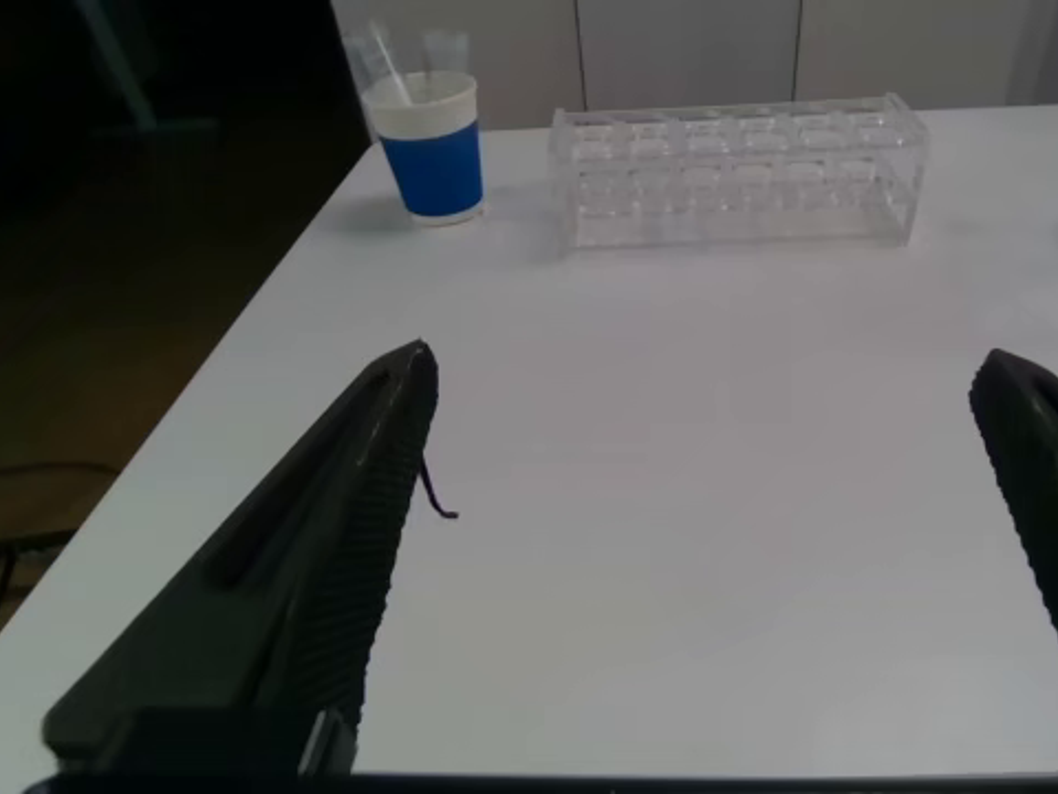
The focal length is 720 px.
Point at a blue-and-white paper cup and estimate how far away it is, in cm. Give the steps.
Position in the image: (426, 131)
Endpoints: (417, 72), (427, 224)
Apparent size = sqrt((427 - 417)^2 + (224 - 72)^2) = 152 px
Actual size: about 10.7 cm
Depth = focal length * actual size / apparent size = 720 * 10.7 / 152 = 50.7 cm
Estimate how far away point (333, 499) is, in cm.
8.4
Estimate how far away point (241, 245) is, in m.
2.199
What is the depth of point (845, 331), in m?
0.409
